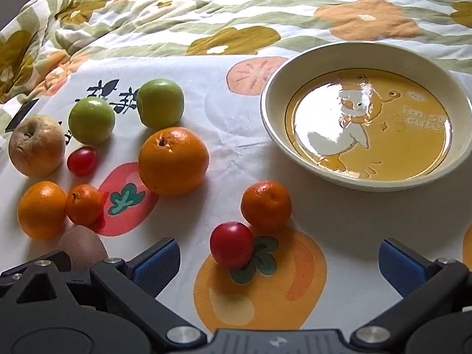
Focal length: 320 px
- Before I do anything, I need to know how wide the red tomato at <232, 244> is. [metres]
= 0.030
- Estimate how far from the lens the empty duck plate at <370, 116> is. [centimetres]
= 29.7
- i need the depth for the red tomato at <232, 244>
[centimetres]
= 21.3
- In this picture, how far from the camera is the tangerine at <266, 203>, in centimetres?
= 22.5
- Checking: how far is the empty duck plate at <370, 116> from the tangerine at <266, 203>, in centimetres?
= 14.1
